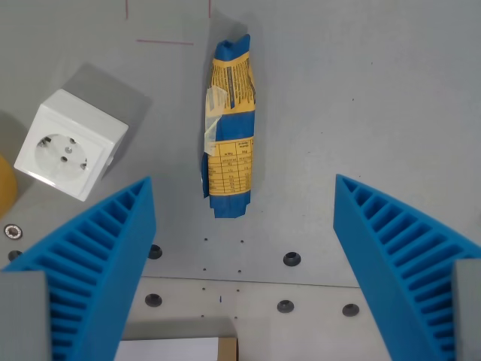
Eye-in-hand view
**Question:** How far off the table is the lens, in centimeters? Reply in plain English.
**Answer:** The camera is 38.5 cm above the table.

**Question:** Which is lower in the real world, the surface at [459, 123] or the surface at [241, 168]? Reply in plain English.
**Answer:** Of the surface at [459, 123] and the surface at [241, 168], the surface at [459, 123] is lower.

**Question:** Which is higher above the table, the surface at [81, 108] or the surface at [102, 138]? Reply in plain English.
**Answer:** Of the surface at [81, 108] and the surface at [102, 138], the surface at [102, 138] is higher.

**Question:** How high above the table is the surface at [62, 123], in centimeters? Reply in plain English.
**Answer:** Measured up from the table, the surface at [62, 123] is at 4.5 cm.

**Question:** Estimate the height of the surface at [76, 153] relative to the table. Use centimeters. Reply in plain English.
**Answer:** Measured up from the table, the surface at [76, 153] is at 3.6 cm.

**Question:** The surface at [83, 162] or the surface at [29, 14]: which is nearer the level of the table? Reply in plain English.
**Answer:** Of the surface at [83, 162] and the surface at [29, 14], the surface at [29, 14] is lower.

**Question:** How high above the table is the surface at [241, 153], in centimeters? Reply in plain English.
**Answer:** The surface at [241, 153] is 2.7 cm above the table.

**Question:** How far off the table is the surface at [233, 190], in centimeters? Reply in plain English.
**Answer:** Measured up from the table, the surface at [233, 190] is at 3.1 cm.

